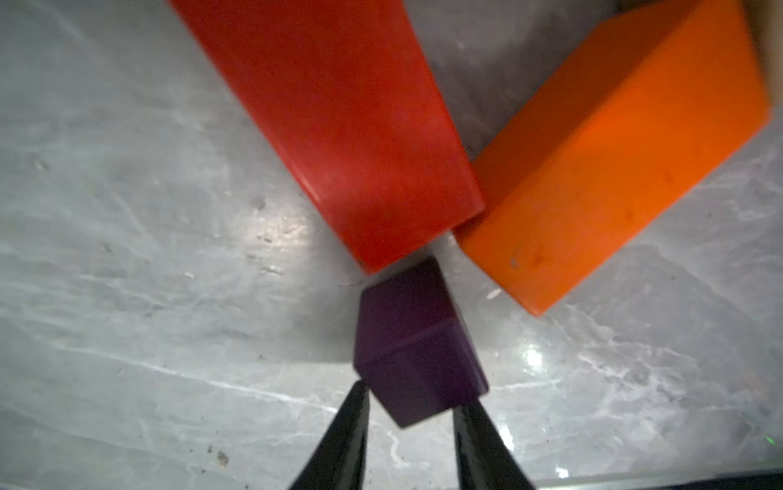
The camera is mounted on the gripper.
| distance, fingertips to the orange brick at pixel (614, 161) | 8.8 centimetres |
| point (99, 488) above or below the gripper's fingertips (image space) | below |
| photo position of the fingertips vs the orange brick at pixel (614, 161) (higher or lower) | lower |
